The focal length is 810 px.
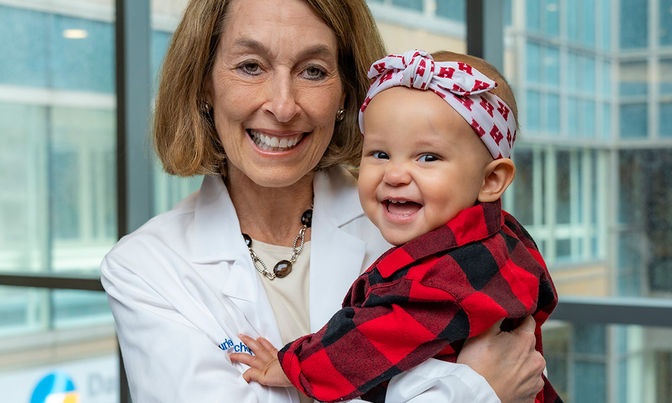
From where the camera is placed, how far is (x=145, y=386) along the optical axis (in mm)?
1320

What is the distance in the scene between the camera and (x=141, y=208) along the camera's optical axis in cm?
387

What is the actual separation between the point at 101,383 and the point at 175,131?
339cm

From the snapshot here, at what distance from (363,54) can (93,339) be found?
3507 mm

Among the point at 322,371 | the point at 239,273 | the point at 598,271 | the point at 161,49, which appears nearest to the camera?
the point at 322,371

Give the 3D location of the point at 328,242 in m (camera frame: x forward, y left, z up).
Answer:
(1.58, 0.01, -0.08)

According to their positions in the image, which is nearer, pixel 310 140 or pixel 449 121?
pixel 449 121

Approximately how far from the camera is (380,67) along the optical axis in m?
1.36

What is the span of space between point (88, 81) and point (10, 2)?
2.70 ft

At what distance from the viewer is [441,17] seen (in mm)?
3381

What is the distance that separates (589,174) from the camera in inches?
121

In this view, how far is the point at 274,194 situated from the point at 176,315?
15.1 inches

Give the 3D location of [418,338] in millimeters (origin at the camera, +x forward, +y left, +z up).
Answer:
(1209, -123, -204)

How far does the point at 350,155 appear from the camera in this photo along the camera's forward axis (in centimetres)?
171

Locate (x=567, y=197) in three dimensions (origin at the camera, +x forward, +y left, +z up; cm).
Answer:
(312, -88, 1)

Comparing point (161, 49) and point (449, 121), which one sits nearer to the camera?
point (449, 121)

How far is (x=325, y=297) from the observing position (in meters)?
1.51

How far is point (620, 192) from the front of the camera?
3.04 metres

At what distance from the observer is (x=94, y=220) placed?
452 centimetres

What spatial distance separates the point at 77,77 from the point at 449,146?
369cm

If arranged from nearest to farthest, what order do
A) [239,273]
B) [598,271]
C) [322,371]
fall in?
[322,371] → [239,273] → [598,271]

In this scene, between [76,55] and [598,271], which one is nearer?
[598,271]

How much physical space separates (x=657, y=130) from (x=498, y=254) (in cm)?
198
